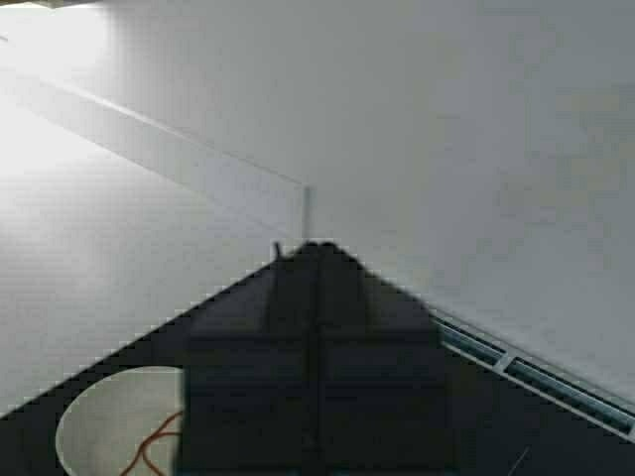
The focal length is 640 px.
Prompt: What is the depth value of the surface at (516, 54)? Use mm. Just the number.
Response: 668

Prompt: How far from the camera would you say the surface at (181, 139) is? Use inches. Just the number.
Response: 43.2

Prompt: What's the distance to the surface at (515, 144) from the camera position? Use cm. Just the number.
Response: 70.4

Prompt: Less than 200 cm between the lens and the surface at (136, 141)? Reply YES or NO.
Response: YES

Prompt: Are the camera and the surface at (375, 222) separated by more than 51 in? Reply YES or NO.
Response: NO

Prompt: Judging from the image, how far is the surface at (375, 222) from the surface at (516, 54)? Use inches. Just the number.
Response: 12.1

